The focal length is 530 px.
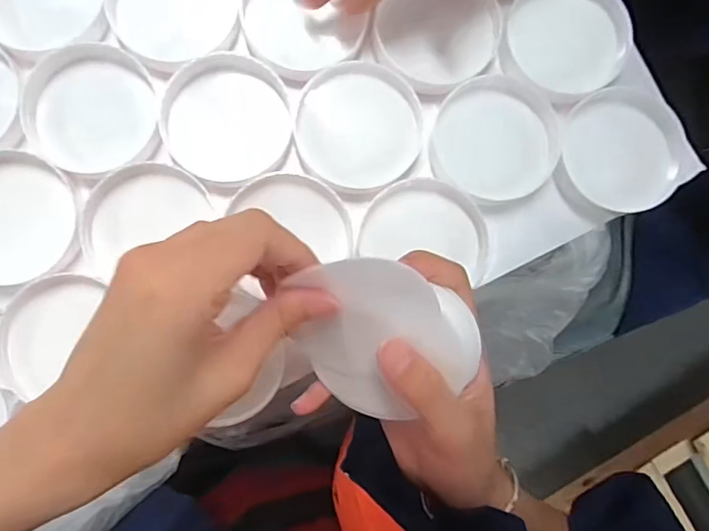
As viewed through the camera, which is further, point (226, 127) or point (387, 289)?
point (226, 127)

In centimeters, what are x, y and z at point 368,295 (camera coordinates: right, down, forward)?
(0.6, 1.3, 22.9)

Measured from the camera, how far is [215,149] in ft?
1.057

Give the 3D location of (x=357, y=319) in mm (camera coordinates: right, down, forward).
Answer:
(1, 24, 237)

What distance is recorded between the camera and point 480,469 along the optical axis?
261mm

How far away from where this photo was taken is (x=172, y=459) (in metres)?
0.469

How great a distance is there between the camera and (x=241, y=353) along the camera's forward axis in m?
0.214

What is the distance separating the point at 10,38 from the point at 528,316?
17.87 inches

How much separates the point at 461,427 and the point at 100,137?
0.264m

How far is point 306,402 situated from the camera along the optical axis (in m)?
0.256

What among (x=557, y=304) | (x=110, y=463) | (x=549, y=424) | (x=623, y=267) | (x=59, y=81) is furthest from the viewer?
(x=549, y=424)

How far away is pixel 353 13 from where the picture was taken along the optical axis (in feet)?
1.030

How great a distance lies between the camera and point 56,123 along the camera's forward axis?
31.0cm

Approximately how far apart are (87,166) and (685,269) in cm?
63.8

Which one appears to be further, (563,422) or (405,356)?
(563,422)

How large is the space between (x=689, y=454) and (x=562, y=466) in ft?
0.843

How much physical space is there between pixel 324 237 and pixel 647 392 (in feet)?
3.909

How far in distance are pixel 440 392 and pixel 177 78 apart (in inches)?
9.12

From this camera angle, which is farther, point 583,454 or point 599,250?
point 583,454

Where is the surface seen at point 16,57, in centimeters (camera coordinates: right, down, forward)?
(-20.7, -12.8, 31.4)

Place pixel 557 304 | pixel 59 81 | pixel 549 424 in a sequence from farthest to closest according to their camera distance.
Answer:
pixel 549 424
pixel 557 304
pixel 59 81

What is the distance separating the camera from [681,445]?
3.846 ft

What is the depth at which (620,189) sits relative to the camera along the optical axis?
33.6 cm
